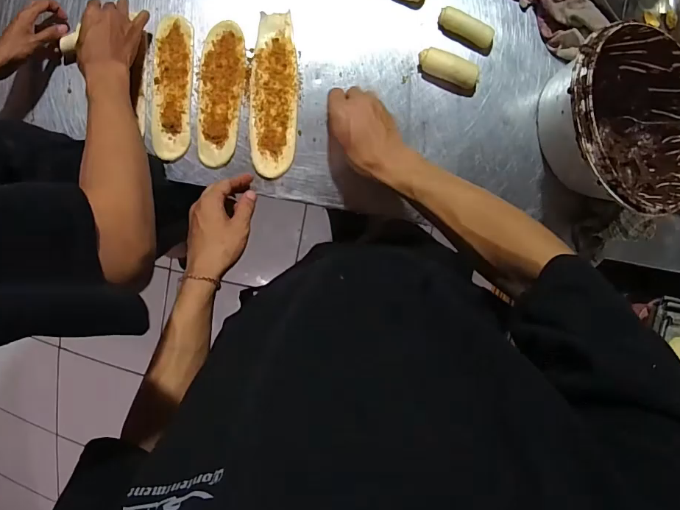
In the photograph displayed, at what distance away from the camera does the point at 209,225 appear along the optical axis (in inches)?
18.66

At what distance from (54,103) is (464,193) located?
1.908ft

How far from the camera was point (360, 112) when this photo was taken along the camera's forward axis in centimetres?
49.0

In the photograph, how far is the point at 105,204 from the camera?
0.319 metres

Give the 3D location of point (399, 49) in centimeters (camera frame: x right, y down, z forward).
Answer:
(8.9, -27.4, 56.8)

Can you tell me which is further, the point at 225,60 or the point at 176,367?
the point at 225,60

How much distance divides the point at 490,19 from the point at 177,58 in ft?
1.479

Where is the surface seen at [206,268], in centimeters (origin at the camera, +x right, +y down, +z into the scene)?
(-13.9, 1.5, 46.3)

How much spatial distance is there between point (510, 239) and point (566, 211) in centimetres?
26.2

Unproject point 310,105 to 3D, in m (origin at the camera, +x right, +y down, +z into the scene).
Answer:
(-0.035, -0.195, 0.572)

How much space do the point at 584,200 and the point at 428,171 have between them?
29.2 cm

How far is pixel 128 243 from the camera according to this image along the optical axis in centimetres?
31.1

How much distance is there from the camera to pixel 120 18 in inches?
18.40

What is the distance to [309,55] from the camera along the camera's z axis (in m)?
0.566

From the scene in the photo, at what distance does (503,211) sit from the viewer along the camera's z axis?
413 millimetres

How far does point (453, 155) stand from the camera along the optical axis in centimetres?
58.4

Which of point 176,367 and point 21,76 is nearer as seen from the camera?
point 176,367

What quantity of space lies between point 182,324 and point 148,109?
1.023 feet

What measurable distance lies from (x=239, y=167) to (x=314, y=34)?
0.694 feet

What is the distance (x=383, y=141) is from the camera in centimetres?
48.7
